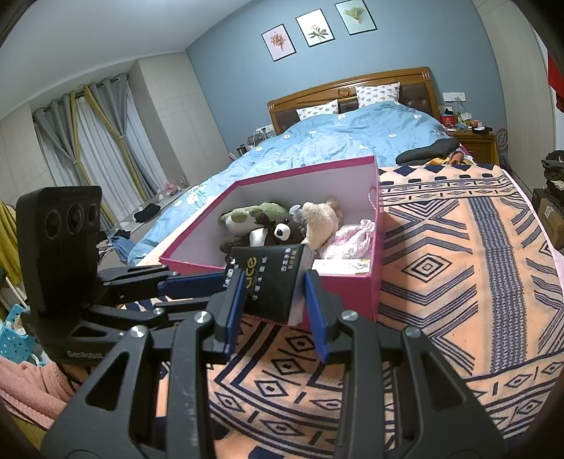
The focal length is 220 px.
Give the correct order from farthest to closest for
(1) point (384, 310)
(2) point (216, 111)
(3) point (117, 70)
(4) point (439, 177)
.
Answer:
(2) point (216, 111) > (3) point (117, 70) > (4) point (439, 177) > (1) point (384, 310)

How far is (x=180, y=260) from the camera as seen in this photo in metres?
0.318

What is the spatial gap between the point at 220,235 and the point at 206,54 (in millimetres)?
2882

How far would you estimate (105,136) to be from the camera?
1.814m

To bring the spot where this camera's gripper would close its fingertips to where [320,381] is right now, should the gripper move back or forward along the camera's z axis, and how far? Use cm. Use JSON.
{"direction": "forward", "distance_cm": 4.0}

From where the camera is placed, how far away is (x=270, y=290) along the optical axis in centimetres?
11.4

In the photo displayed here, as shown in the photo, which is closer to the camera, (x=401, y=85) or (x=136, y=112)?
(x=401, y=85)

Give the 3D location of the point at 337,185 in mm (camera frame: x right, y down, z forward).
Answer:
(109, -61, 355)

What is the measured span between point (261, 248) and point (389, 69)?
2.181 m

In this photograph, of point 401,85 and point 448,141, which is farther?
point 401,85

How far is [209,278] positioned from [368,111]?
1.680 meters

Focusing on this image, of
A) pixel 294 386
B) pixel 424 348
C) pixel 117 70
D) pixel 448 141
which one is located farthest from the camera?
pixel 117 70

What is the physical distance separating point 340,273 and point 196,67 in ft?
10.400

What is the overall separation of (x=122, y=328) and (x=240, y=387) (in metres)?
0.166

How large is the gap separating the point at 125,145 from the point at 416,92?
306.4 cm

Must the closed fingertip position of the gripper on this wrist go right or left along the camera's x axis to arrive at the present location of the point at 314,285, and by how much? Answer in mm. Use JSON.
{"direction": "right", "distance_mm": 18}

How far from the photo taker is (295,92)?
199.5 centimetres

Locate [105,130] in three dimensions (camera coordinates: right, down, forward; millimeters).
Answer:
(-1966, -1056, 1797)

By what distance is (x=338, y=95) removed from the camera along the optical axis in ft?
5.745

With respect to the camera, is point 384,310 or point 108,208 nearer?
point 384,310

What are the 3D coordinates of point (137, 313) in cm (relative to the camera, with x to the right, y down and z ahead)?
(-7.5, 5.1, 9.5)

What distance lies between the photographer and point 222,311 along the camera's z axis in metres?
0.080

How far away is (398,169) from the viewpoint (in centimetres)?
46.8

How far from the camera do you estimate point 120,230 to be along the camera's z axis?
6.220 feet

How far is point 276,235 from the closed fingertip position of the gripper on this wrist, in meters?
0.197

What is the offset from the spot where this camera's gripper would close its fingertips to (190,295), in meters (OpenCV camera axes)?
(-0.064, 0.020, 0.020)

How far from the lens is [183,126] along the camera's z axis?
7.476 ft
